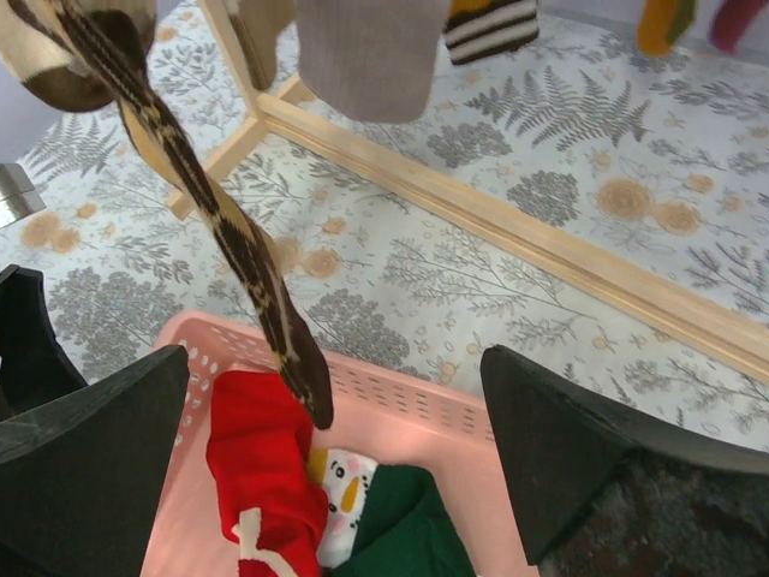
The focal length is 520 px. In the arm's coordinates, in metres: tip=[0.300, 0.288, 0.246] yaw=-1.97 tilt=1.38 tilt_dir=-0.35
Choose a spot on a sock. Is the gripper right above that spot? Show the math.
Sock: at (273, 505)
Spot straight below the gripper: (415, 480)
Gap right in the image ≈ -0.084 m
Gap up in the image ≈ -0.016 m
Image right, in the arm's axes = (cos(yaw), sin(yaw)) = (cos(-1.97), sin(-1.97)) = (-0.389, -0.921)
Image up, in the arm's axes = (-sin(yaw), cos(yaw)) = (0.921, -0.389)
Move = gap right × image right + gap up × image up = -0.084 × (-0.389, -0.921) + (-0.016) × (0.921, -0.389) = (0.018, 0.084) m
Target = tip + move = (0.300, 0.288) + (0.018, 0.084) = (0.318, 0.372) m
Length of the move = √(0.018² + 0.084²) = 0.086 m
Lined up (within 0.02 m)? 0.086 ≥ 0.02, so no
